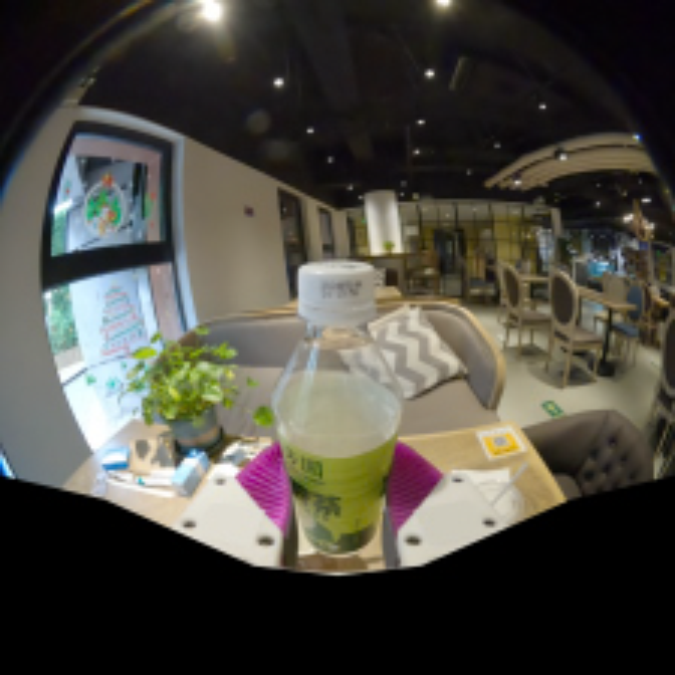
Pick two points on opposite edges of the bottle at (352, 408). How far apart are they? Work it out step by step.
Physical span ≈ 4.5 cm
Edges: (275, 408), (399, 408)
Span in pixels = 399 - 275 = 124 px
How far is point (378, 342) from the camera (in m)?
1.241
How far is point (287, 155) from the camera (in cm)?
316.5
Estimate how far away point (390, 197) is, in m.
4.708
